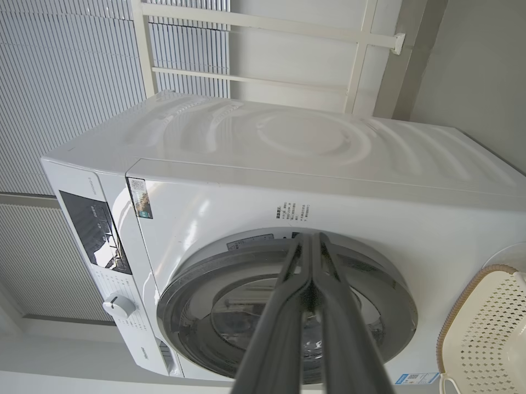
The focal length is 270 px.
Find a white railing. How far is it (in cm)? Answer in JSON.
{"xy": [304, 30], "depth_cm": 98.6}
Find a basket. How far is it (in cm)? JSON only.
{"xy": [512, 343], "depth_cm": 51.4}
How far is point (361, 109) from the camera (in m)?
1.168
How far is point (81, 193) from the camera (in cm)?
40.3
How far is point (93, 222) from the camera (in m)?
0.432
